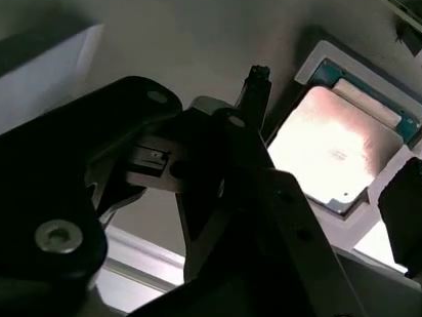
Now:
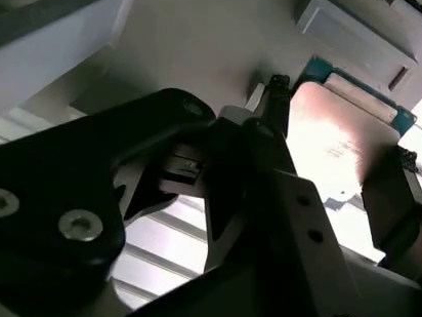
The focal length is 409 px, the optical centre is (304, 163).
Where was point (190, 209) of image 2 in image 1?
[175, 270]
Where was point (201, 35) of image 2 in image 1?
[182, 83]
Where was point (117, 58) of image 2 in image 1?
hidden
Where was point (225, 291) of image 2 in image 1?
on the gripper
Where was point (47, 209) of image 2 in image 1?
on the gripper
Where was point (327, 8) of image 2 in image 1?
[335, 56]
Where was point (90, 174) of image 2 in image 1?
on the gripper
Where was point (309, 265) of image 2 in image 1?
on the gripper
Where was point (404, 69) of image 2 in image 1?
out of view
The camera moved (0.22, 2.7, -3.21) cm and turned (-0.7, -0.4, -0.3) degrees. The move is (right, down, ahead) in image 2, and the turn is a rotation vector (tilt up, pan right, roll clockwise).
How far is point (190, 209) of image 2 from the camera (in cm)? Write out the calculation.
Match in image 1: (175, 270)
Lens distortion: small
With the camera's turn undone = (175, 270) rotated by (0.7, 0.4, 0.3) degrees = (178, 264)
Parallax in y = 264 − 209 = 55 px
Pixels from centre = 264 − 163 = 101 px
Depth = (focal length × move down − pixels from centre × move ahead) / parallax = (409 × 2.7 − 101 × (-3.21)) / 55 = (1104.3 − (-324.21)) / 55 = 1428.51 / 55 = 26.0 cm
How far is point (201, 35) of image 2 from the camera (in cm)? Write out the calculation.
Match in image 1: (182, 83)
Lens distortion: small
With the camera's turn undone = (182, 83) rotated by (0.7, 0.4, 0.3) degrees = (185, 77)
Parallax in y = 77 − 35 = 42 px
Pixels from centre = 77 − 163 = -86 px
Depth = (focal length × move down − pixels from centre × move ahead) / parallax = (409 × 2.7 − (-86) × (-3.21)) / 42 = (1104.3 − 276.06) / 42 = 828.24 / 42 = 19.7 cm
